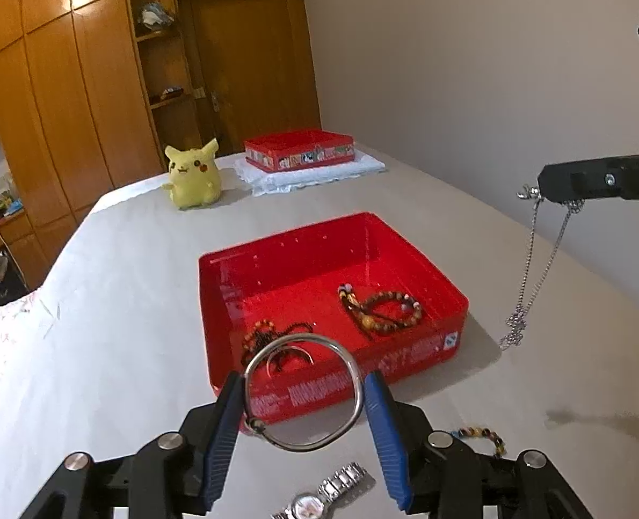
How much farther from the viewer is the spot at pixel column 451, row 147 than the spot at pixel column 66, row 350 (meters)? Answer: 1.01
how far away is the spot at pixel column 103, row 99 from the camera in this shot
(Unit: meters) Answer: 1.58
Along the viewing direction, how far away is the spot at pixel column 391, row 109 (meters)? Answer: 1.73
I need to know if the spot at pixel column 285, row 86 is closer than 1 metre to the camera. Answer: nope
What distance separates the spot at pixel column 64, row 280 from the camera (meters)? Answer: 0.54
